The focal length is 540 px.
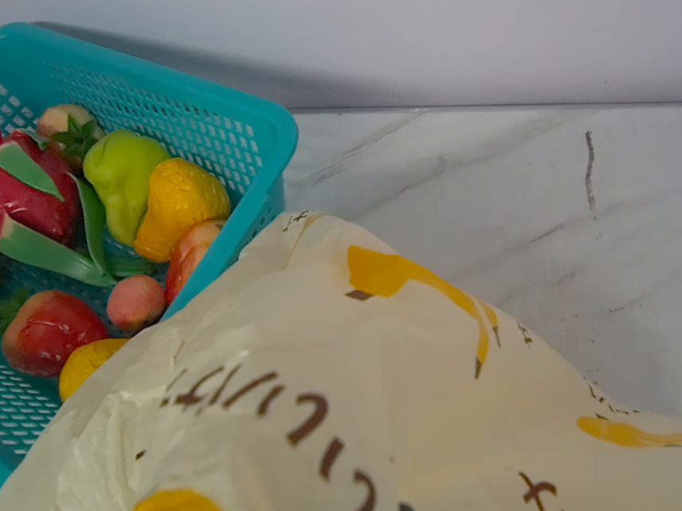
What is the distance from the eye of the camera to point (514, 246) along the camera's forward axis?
39.4 cm

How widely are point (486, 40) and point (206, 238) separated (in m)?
0.26

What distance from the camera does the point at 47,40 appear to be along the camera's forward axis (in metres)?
0.47

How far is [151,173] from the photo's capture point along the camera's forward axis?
44.7 centimetres

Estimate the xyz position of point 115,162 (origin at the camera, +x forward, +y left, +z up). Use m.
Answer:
(0.439, 0.179, 0.071)

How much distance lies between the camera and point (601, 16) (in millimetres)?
382

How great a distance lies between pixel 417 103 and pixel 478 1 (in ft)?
0.38

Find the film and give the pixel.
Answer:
(444, 386)

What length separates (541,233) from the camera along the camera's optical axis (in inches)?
15.46

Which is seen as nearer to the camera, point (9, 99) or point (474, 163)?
point (474, 163)

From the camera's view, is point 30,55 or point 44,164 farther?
point 30,55

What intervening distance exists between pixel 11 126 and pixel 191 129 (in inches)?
8.33

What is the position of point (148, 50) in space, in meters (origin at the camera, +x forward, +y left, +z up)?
(0.510, 0.180, 0.183)

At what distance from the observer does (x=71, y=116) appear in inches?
19.05

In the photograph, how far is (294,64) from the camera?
1.593 ft

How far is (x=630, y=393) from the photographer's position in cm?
33.2

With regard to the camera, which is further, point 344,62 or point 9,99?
point 9,99

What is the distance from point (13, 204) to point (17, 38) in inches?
6.22
